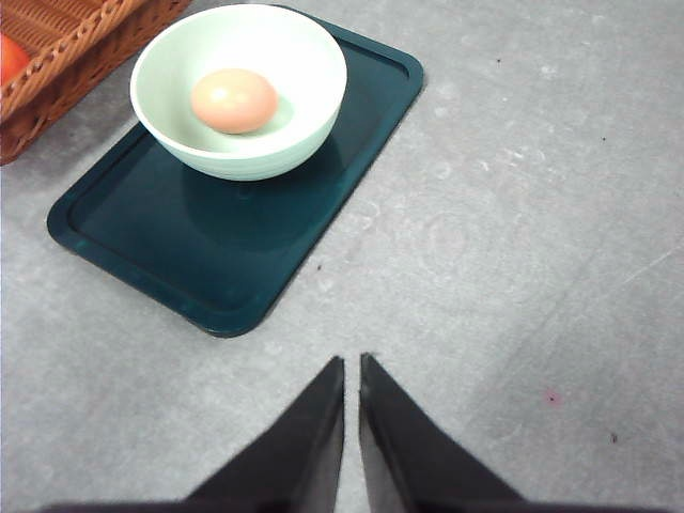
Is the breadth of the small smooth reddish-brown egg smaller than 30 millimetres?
no
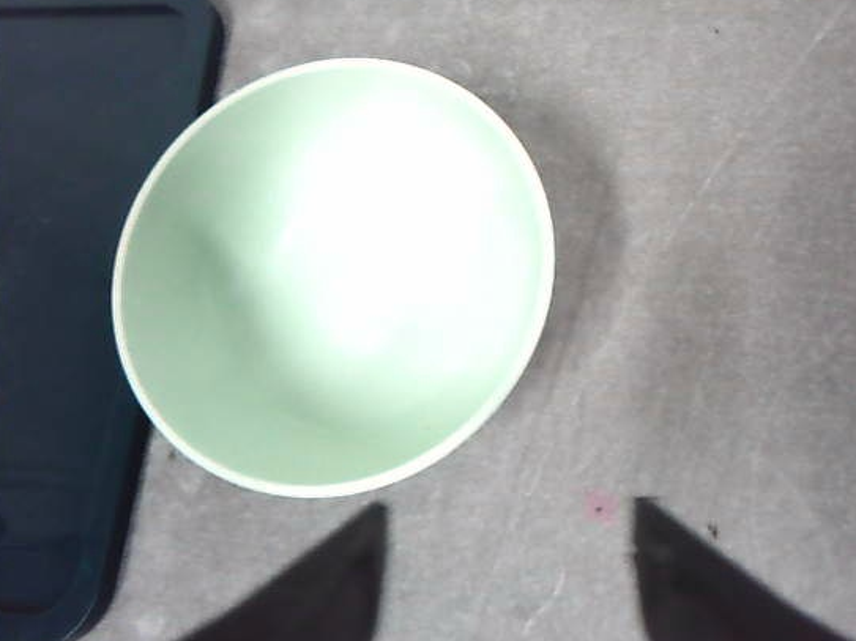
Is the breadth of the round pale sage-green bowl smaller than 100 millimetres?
no
